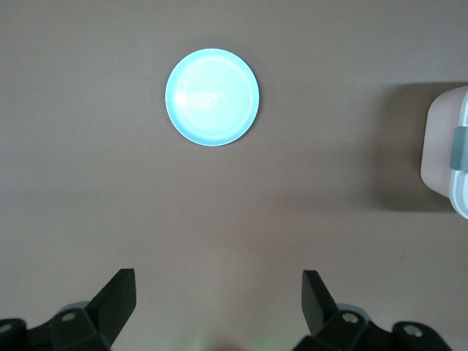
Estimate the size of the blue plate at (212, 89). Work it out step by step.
Real size ≈ 18.5 cm
Opposite edges: (178, 63), (246, 131)
Size in the image = √((246 - 178)² + (131 - 63)²) = 96 px
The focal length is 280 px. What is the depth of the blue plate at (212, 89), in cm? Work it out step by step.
Distance from the camera = focal length × real size / size in the image = 280 × 18.5 / 96 = 54.0 cm
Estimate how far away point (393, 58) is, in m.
0.53
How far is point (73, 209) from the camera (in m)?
0.64
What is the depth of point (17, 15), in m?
0.56
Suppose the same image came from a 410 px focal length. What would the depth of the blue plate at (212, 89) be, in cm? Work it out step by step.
Distance from the camera = focal length × real size / size in the image = 410 × 18.5 / 96 = 79.0 cm
